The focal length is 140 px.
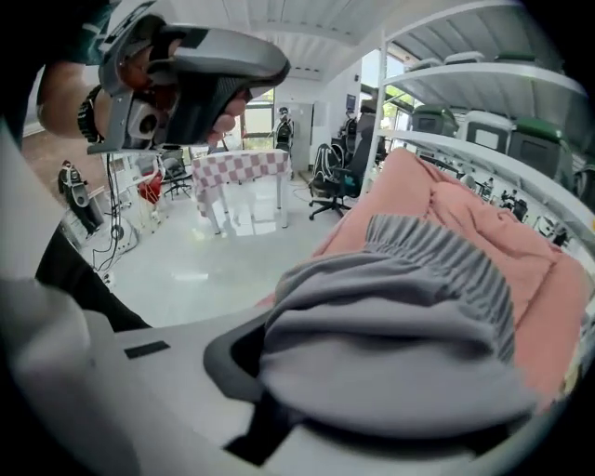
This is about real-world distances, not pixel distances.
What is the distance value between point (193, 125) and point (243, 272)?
108.9 centimetres

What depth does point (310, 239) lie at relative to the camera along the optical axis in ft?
4.555

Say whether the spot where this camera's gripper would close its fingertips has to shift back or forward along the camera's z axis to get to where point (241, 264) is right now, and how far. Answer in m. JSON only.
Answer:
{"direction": "forward", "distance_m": 0.993}

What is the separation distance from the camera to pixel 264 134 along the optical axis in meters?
3.612

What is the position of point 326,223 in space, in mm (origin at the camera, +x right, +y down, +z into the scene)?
(332, -133, 1632)

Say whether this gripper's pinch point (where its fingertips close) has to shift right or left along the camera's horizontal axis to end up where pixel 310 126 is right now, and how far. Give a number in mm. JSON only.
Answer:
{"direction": "right", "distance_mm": 330}

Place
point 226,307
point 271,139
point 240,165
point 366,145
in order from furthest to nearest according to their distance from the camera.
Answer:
point 271,139 > point 366,145 > point 240,165 > point 226,307

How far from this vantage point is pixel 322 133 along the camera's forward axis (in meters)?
3.313

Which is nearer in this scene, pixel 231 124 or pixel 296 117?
pixel 231 124

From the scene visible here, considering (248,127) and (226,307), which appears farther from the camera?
(248,127)

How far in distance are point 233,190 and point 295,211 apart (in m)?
1.413

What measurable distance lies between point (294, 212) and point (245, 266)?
3.265 ft

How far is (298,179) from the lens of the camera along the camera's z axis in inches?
121.21

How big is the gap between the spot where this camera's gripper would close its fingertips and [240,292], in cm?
96.0

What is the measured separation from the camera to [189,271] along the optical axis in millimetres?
990

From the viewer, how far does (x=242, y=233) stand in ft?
4.640

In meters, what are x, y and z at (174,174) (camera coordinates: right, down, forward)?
(-2.873, -1.399, 2.445)

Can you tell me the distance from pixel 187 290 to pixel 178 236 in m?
0.821

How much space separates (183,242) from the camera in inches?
49.64

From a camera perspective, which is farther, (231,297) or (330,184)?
(330,184)

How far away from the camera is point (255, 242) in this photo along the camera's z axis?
1325 mm

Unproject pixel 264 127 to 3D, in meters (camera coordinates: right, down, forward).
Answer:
(-1.017, -3.183, 3.504)

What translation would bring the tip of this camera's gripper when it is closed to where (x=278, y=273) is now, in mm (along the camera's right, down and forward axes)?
(-149, 247, 940)

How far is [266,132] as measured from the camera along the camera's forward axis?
3600 mm

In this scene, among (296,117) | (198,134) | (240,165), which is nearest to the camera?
(198,134)

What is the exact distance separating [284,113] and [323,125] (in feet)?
4.270

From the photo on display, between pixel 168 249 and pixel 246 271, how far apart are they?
971mm
